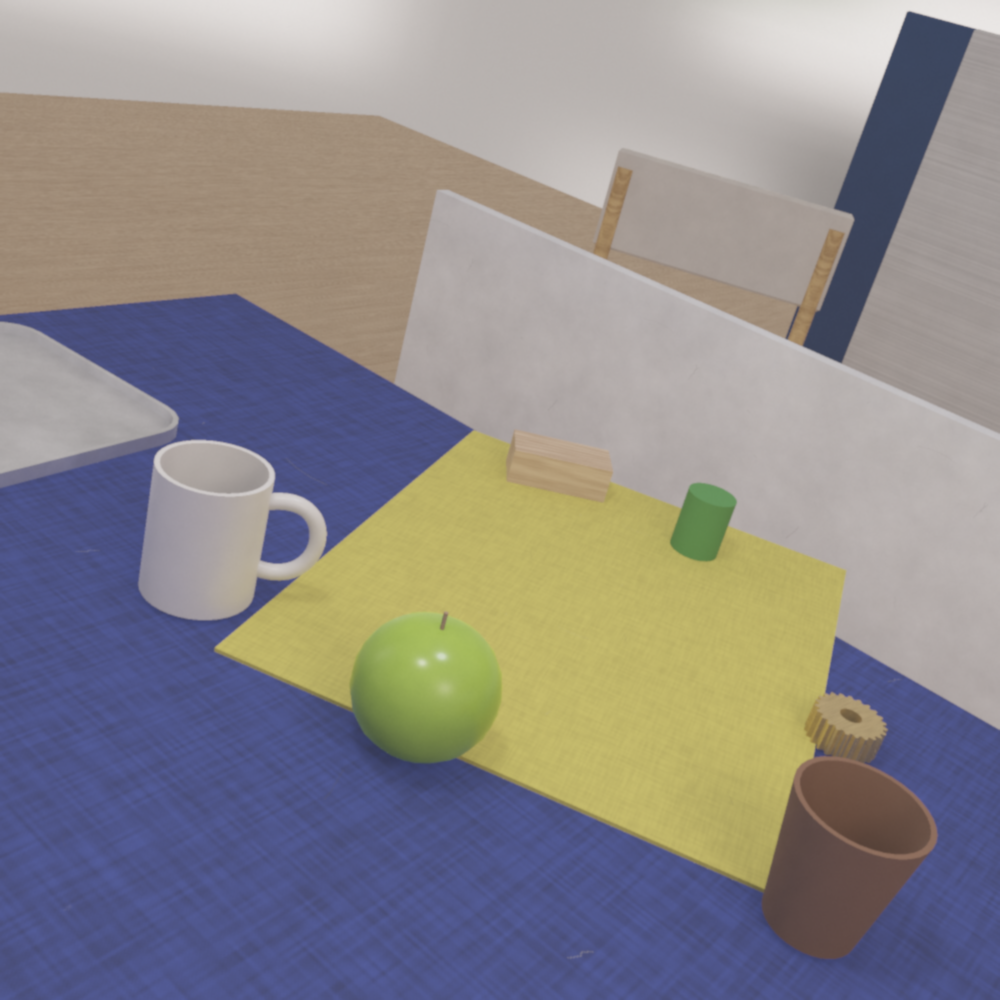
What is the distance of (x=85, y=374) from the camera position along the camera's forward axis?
0.951 metres

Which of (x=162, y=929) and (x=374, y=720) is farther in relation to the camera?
(x=374, y=720)

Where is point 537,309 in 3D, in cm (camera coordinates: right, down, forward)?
(4.3, -21.8, 134.7)

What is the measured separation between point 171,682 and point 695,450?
0.743 m

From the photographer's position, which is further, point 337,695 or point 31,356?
point 31,356

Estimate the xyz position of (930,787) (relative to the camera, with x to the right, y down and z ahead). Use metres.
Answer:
(0.267, 0.178, 0.730)

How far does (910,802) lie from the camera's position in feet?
1.893

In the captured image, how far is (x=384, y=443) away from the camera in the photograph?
38.64 inches

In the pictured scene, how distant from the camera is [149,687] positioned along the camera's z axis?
24.90 inches

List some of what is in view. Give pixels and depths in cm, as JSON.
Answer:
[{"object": "block", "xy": [558, 466], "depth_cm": 96.2}, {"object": "cylinder", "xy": [703, 522], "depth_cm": 91.0}]

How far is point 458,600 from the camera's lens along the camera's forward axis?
30.87 inches

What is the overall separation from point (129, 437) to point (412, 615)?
1.168ft

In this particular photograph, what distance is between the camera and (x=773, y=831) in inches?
25.59

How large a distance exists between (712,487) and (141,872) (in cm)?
55.5

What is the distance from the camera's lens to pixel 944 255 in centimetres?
219.2

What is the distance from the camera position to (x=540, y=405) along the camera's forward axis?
54.03 inches

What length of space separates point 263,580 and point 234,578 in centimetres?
6.2

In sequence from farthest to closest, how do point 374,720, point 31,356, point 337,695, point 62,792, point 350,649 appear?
point 31,356, point 350,649, point 337,695, point 374,720, point 62,792
